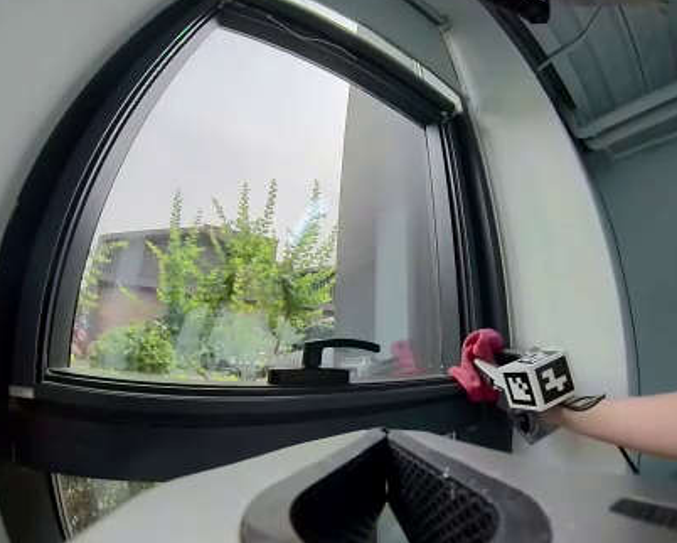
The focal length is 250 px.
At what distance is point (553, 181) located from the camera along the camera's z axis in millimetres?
415

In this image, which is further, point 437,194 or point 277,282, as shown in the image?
point 437,194

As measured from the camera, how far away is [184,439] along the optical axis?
0.219 metres

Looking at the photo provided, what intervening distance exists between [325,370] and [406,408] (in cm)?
14.1

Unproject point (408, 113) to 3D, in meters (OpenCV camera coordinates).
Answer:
(0.188, -0.465, 0.671)

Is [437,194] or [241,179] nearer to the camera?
[241,179]

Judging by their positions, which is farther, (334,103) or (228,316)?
(334,103)

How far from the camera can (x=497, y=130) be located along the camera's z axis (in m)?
0.566

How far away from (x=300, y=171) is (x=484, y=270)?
436 mm

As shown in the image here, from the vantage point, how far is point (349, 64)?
1.797 feet

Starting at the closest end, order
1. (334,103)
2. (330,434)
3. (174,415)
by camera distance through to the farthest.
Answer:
(174,415)
(330,434)
(334,103)

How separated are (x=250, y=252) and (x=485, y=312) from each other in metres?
0.474

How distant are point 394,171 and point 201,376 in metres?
0.592

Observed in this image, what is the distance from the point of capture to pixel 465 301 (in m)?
0.494

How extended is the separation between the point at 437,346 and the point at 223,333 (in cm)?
42.9

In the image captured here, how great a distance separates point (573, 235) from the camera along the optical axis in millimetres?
364

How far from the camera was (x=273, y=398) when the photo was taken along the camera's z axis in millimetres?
270

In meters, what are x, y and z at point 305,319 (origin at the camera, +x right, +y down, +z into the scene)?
(-0.055, 0.078, 0.413)

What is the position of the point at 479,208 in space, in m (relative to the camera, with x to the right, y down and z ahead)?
(0.330, -0.160, 0.546)

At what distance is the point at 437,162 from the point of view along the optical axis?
2.092 ft

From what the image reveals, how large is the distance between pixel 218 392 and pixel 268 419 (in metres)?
0.065

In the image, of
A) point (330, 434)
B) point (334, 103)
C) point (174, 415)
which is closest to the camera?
point (174, 415)

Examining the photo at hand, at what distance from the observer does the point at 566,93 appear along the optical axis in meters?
1.087
